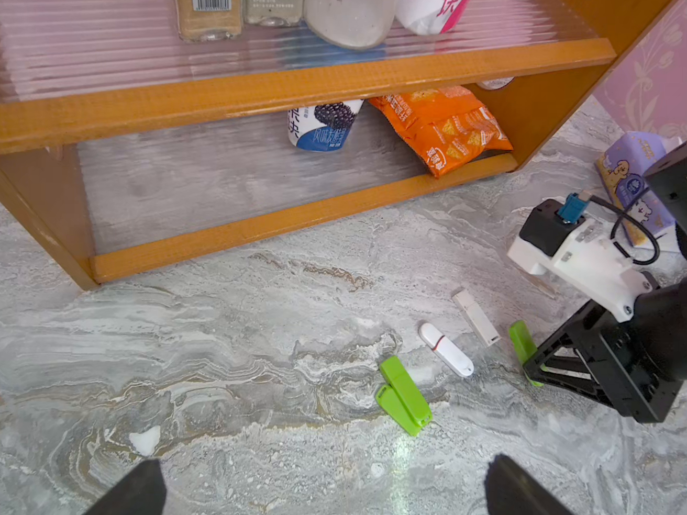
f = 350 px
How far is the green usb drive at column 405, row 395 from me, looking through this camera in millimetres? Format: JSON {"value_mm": 299}
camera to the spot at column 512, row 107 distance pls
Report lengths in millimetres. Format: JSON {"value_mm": 440}
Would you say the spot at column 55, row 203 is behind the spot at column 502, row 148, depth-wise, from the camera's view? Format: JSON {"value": false}
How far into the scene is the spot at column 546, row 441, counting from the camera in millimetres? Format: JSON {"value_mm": 321}
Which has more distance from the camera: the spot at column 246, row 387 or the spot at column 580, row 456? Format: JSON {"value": "spot at column 580, row 456"}
